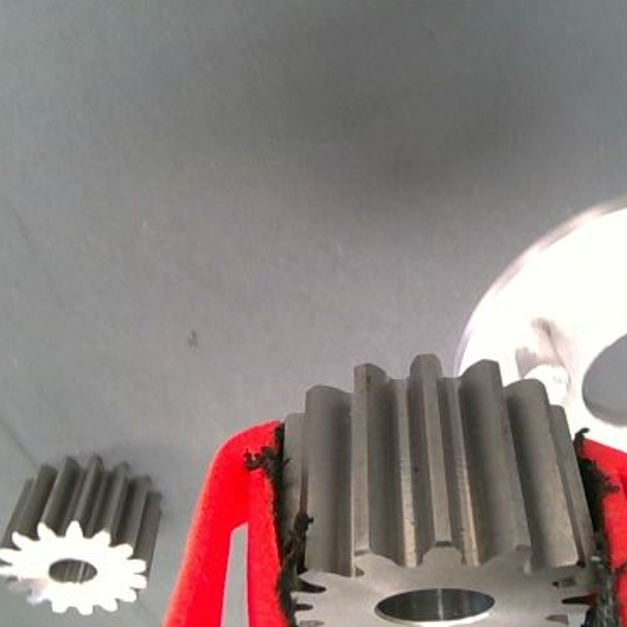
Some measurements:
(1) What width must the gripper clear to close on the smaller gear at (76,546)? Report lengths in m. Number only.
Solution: 0.048
